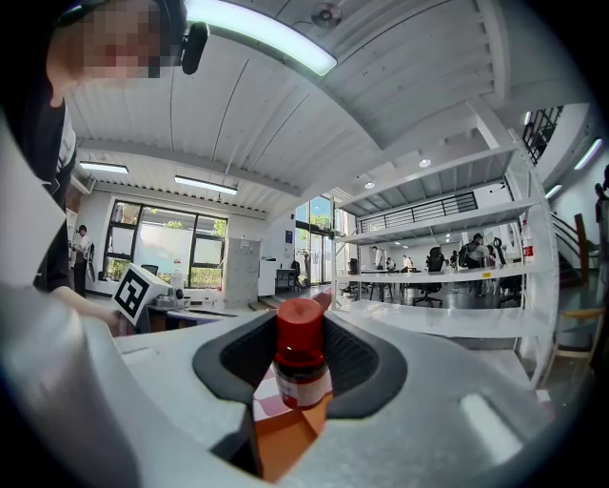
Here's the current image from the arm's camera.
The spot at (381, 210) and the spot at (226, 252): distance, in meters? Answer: 3.53
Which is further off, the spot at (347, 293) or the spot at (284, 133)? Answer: spot at (347, 293)
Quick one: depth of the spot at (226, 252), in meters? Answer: 3.48
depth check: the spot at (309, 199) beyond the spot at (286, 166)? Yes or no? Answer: Yes
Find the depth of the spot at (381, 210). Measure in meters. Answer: 1.74
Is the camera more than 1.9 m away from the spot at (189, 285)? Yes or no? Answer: Yes
